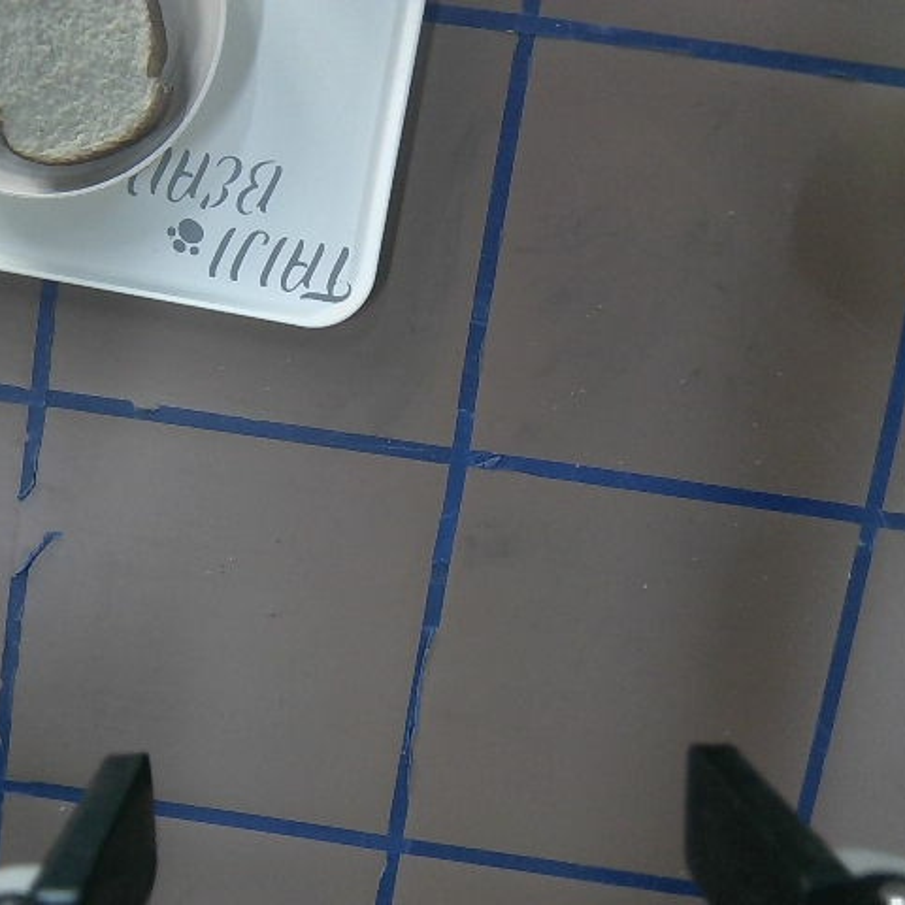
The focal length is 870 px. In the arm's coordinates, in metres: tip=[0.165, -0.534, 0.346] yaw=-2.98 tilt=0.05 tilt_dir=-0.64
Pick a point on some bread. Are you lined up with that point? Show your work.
Bread: at (63, 74)
Going straight down, the gripper lands at: (395, 520)
Gap right in the image ~ -0.174 m
Gap up in the image ~ 0.246 m
Image right, in the arm's axes = (cos(yaw), sin(yaw)) = (cos(-2.98), sin(-2.98)) = (-0.987, -0.161)
Image up, in the arm's axes = (-sin(yaw), cos(yaw)) = (0.161, -0.987)
Move = gap right * image right + gap up * image up = -0.174 * (-0.987, -0.161) + 0.246 * (0.161, -0.987) = (0.211, -0.215) m
Target = tip + move = (0.165, -0.534) + (0.211, -0.215) = (0.376, -0.749) m
Length of the move = sqrt(0.211**2 + (-0.215)**2) = 0.301 m
Lined up (within 0.02 m)? 0.301 >= 0.02, so no
